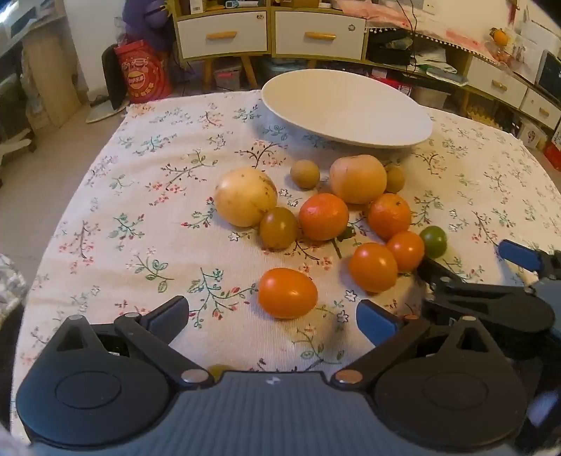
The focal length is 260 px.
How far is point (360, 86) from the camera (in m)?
0.325
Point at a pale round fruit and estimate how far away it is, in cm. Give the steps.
Position in the image: (244, 193)
Endpoints: (222, 217), (266, 174)
Apparent size = √((266 - 222)² + (217 - 174)²) = 62 px
Physical size ≈ 4.8 cm
Depth = focal length × physical size / apparent size = 260 × 4.8 / 62 = 20.1 cm
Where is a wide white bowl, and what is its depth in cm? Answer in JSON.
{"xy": [349, 108], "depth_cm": 32.1}
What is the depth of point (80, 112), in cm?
116.8
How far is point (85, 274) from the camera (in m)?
0.183
